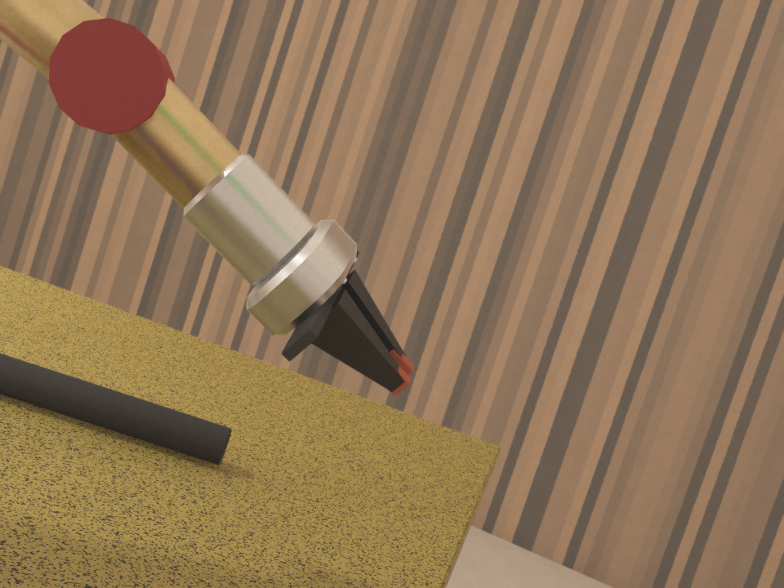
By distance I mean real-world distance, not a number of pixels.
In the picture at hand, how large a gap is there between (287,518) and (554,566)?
2469mm

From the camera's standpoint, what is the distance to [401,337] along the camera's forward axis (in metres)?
3.197

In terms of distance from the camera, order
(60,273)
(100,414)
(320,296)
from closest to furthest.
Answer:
(320,296) → (100,414) → (60,273)

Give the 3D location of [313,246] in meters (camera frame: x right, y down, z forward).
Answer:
(-0.040, -0.024, 0.529)

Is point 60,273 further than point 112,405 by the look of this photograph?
Yes

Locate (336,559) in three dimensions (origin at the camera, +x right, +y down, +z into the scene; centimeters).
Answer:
(-3.1, 14.9, 58.9)

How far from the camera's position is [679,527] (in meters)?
2.889

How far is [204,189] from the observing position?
53.0cm

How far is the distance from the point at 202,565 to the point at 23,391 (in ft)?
0.734

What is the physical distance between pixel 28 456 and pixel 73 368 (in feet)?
0.758

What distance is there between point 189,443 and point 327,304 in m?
0.194

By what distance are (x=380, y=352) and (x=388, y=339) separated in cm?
2.4

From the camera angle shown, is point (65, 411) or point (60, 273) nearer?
point (65, 411)

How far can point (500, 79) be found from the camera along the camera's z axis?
3.117m

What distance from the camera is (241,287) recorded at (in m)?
3.398

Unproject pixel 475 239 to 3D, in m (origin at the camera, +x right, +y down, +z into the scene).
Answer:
(0.249, -0.161, 3.125)

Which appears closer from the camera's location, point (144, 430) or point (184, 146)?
point (184, 146)

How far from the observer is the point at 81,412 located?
67.7cm

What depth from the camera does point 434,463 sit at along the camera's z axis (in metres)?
0.899

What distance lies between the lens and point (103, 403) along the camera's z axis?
676 mm

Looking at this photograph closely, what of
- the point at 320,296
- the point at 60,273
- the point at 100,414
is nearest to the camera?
the point at 320,296

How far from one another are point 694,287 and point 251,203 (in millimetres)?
2533

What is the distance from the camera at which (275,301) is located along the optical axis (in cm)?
52.6
